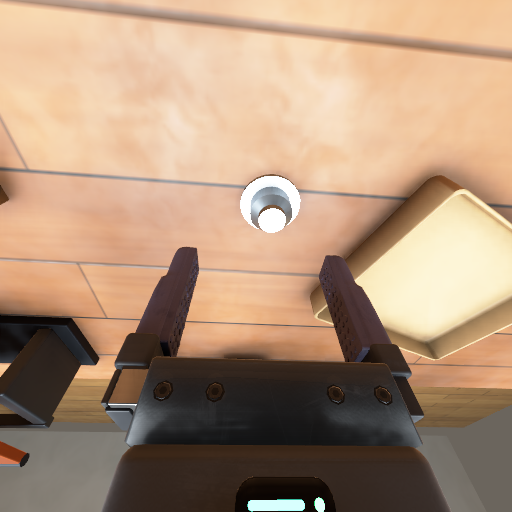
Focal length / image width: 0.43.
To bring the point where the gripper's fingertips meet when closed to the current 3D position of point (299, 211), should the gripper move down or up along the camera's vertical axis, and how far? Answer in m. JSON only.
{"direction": "up", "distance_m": 0.041}

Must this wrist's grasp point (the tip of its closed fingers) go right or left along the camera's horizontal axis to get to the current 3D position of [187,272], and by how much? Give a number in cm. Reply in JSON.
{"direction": "left", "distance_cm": 3.4}

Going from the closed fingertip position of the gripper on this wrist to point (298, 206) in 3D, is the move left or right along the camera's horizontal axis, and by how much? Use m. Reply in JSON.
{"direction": "right", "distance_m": 0.031}

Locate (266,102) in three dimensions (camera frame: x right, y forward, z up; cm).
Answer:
(0.7, 14.6, 9.6)

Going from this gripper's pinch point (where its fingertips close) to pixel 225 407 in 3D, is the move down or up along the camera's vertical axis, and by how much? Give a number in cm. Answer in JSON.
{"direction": "down", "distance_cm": 3.3}

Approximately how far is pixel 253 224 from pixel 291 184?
0.045 metres

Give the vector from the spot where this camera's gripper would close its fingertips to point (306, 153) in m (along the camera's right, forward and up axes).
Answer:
(0.033, 0.035, 0.077)

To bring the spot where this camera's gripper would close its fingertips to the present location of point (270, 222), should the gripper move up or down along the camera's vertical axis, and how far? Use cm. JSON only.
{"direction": "up", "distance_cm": 2.8}

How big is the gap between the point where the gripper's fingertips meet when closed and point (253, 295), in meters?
0.137

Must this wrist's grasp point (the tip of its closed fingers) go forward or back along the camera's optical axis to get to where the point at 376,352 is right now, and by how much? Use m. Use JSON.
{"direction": "back", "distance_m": 0.048}

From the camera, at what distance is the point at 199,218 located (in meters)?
0.198

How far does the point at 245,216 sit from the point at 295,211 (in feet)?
0.135

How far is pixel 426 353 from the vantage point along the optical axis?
0.298 m

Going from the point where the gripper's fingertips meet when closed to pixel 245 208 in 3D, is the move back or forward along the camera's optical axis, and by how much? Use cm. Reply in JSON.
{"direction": "forward", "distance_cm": 5.8}

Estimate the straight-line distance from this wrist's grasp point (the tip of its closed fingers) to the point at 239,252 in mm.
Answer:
94

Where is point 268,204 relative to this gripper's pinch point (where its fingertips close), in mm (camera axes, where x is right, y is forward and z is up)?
(6, 36, 41)

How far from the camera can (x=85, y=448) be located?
307.4 centimetres

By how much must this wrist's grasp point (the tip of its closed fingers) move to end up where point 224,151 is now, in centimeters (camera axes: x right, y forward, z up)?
(-2.5, 3.4, 7.7)

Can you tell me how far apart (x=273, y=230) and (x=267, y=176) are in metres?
0.040

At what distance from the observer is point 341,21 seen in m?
0.124
